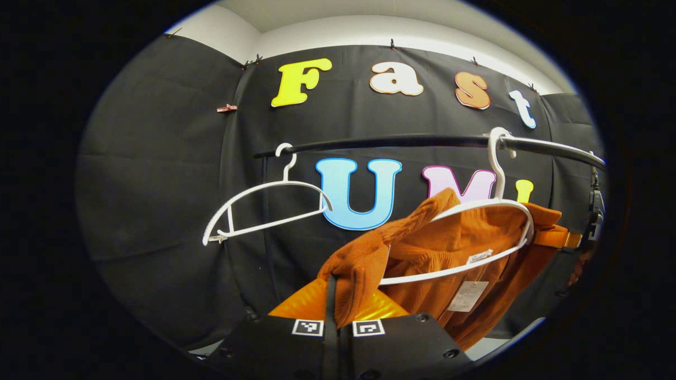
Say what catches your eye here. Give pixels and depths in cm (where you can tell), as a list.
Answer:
- dark rail [406,140]: 20.8 cm
- white hanger [484,233]
- orange knit garment [462,250]
- paper tag [468,296]

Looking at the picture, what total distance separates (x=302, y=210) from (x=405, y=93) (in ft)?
2.362

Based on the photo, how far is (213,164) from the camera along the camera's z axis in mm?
697

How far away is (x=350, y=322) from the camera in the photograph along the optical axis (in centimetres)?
7.0

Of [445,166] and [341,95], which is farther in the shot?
[341,95]

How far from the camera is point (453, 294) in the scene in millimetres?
161

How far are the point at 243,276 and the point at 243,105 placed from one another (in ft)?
3.486

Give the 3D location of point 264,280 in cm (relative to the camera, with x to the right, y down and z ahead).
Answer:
(-39.3, 54.7, 77.6)

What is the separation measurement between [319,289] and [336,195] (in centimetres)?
57.4

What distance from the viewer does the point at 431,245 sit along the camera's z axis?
175mm

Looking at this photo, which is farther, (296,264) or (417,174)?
(296,264)

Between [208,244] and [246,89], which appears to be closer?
[208,244]

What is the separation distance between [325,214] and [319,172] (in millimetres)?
187

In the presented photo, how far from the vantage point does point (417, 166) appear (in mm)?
621

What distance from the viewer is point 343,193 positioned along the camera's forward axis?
2.207ft

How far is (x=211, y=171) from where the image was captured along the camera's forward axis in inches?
26.90

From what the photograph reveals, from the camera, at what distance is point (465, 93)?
0.531 meters

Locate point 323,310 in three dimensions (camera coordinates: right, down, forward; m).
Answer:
(-0.009, 0.081, 0.083)
